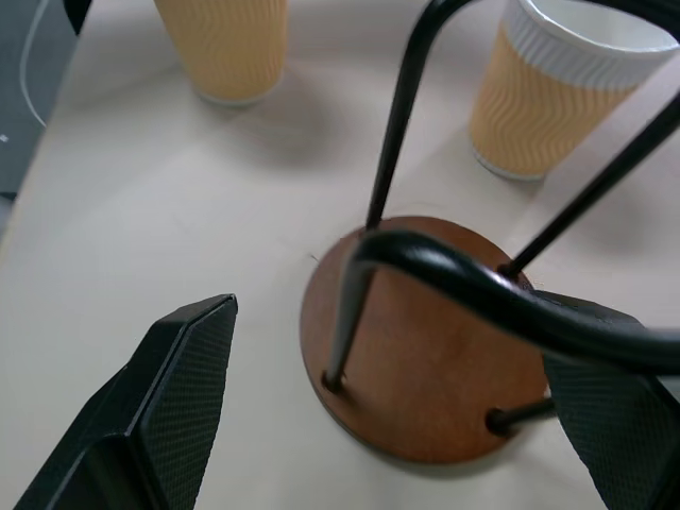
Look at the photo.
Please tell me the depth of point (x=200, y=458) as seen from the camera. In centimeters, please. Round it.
8 centimeters, roughly.
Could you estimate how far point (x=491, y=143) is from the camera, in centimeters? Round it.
It's about 22 centimeters away.
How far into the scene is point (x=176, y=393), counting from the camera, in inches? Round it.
3 inches, roughly.
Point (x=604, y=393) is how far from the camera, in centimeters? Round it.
7 centimeters or so.
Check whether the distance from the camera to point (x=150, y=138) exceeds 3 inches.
Yes.
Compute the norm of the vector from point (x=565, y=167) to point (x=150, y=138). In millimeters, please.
Roughly 231 millimeters in a straight line.
